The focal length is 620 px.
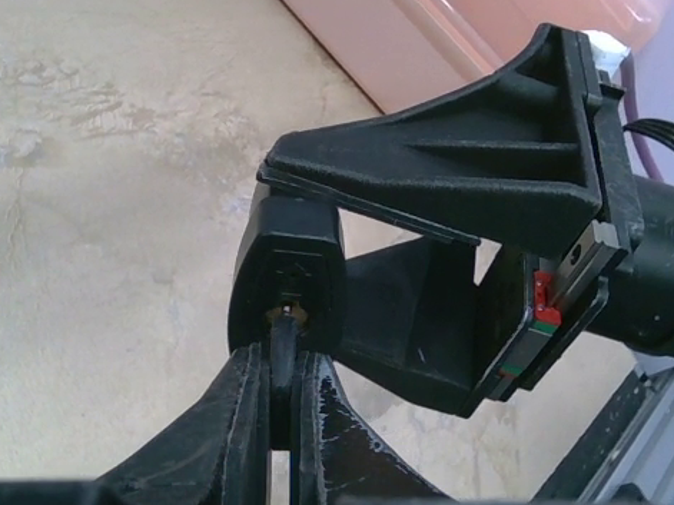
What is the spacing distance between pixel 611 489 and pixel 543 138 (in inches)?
16.88

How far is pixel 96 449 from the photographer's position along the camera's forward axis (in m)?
0.296

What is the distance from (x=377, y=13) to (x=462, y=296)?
1.132 ft

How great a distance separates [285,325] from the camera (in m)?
0.147

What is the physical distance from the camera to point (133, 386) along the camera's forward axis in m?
0.320

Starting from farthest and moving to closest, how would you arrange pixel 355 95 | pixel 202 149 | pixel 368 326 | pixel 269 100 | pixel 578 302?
pixel 355 95, pixel 269 100, pixel 202 149, pixel 368 326, pixel 578 302

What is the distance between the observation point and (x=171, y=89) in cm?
43.1

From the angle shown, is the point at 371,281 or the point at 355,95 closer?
the point at 371,281

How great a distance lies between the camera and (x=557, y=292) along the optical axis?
0.175m

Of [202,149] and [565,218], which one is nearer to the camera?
[565,218]

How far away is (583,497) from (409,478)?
0.482m

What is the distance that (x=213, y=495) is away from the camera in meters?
0.063

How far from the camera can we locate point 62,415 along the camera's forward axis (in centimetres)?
29.3

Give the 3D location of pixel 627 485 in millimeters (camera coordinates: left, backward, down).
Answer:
(-244, -516, 196)

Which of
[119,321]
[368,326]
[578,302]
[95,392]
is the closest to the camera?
[578,302]

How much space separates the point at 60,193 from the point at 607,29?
379 mm

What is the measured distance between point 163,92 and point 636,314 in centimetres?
34.2

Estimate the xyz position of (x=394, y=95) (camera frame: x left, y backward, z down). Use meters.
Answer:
(-0.049, -0.539, -0.137)

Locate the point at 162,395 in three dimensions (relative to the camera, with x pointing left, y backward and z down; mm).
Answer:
(94, -327, 77)

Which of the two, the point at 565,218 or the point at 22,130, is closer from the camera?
the point at 565,218

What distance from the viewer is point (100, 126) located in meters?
0.384

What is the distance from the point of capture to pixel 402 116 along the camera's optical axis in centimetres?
17.8

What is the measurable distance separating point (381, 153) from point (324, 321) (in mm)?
47
